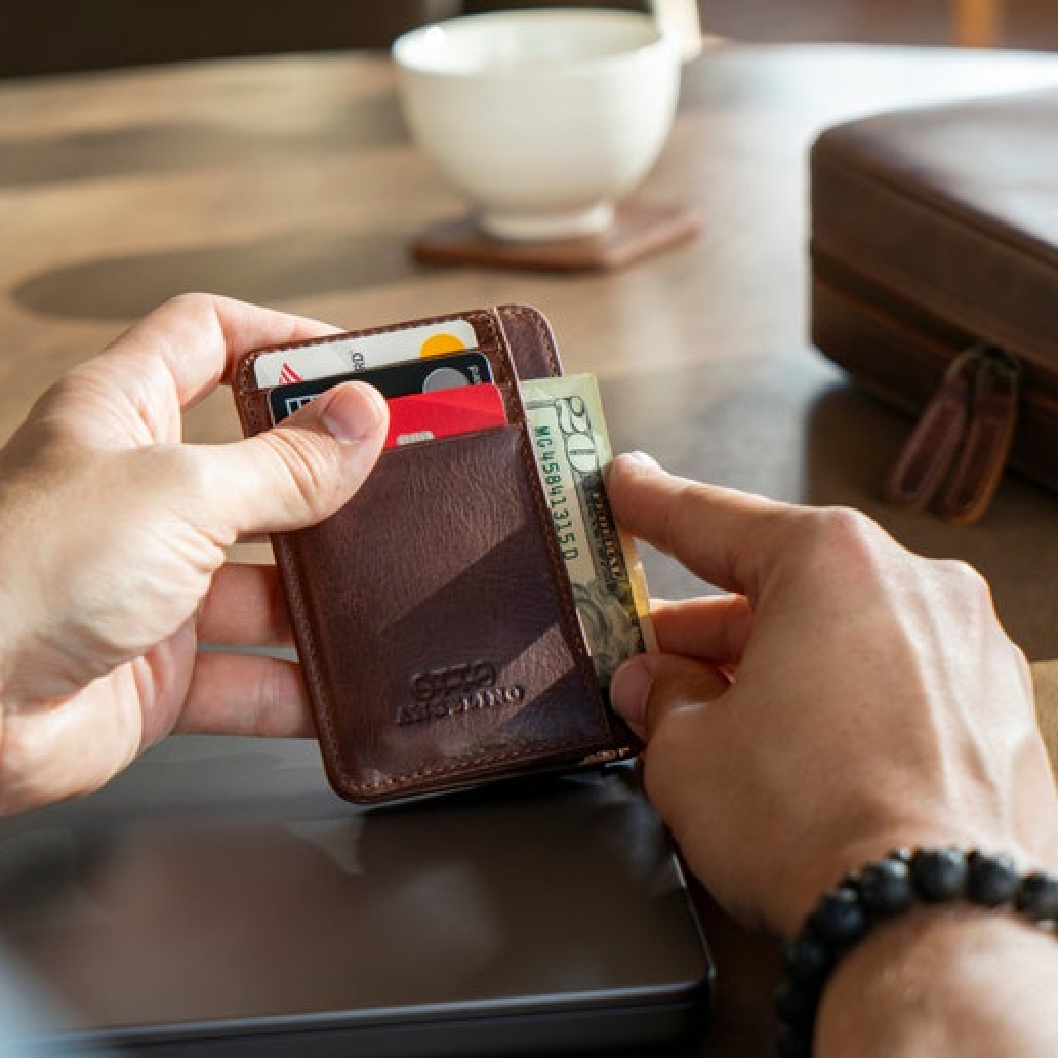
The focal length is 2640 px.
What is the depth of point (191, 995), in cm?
56.8
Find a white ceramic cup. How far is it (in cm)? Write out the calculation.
Position in the image: (540, 111)
Opposite edges: (402, 109), (673, 113)
Apparent size = √((673 - 402)² + (113 - 109)²) = 271 px
True size ≈ 9.8 cm
Distance = focal length · true size / apparent size = 2640 · 9.8 / 271 = 95.5 cm
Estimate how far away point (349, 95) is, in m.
1.26
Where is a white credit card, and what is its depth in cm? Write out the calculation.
Position in the image: (361, 351)
Opposite edges: (255, 372), (474, 331)
Apparent size = √((474 - 255)² + (372 - 331)²) = 223 px
True size ≈ 5.6 cm
Distance = focal length · true size / apparent size = 2640 · 5.6 / 223 = 66.3 cm
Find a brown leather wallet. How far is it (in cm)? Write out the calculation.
Position in the image: (443, 601)
Opposite edges: (435, 318), (452, 786)
Apparent size = √((452 - 435)² + (786 - 318)²) = 468 px
True size ≈ 11.5 cm
Distance = focal length · true size / apparent size = 2640 · 11.5 / 468 = 64.9 cm
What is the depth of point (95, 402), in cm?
66.1
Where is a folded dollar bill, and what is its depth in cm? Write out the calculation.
Position in the image: (587, 515)
Opposite edges: (554, 380), (624, 659)
Apparent size = √((624 - 554)² + (659 - 380)²) = 288 px
True size ≈ 7.2 cm
Distance = focal length · true size / apparent size = 2640 · 7.2 / 288 = 66.0 cm
